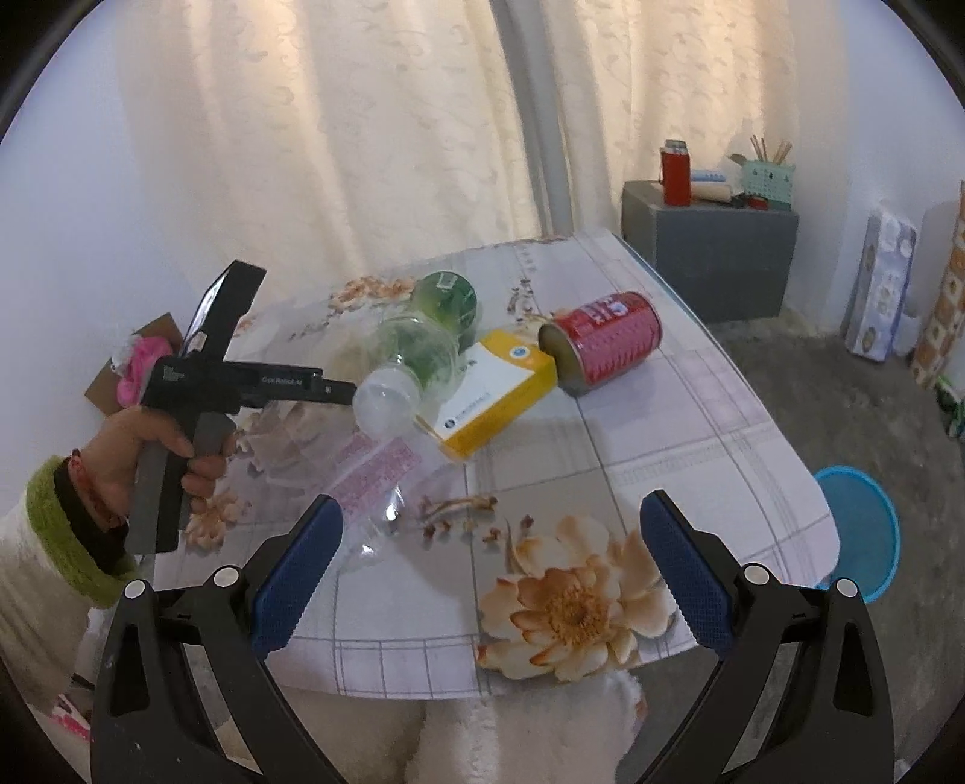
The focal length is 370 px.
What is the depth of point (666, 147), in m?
0.727
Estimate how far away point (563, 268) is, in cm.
46.8
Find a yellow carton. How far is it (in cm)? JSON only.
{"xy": [507, 374], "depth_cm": 29.3}
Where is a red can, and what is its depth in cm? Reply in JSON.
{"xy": [601, 338], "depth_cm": 26.9}
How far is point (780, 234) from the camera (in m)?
0.779
